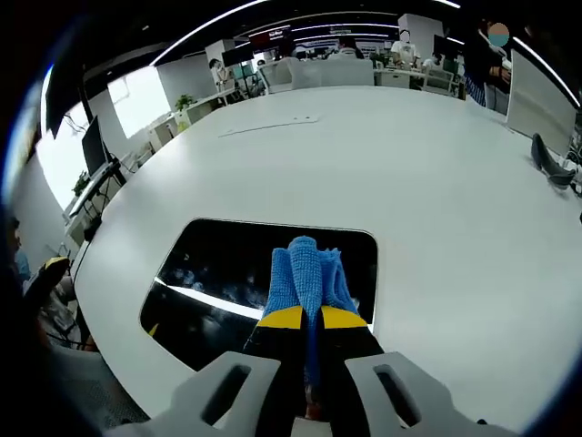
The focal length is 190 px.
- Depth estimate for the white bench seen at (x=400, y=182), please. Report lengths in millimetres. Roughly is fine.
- 211 millimetres.
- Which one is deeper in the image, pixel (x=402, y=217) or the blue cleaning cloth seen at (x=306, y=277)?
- Pixel (x=402, y=217).
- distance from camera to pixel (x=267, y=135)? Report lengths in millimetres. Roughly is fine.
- 398 millimetres.
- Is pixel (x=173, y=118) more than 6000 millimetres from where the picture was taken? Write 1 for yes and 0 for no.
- 0
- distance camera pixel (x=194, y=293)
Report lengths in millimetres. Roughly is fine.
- 153 millimetres.
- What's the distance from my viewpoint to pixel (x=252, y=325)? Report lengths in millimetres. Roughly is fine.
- 127 millimetres.
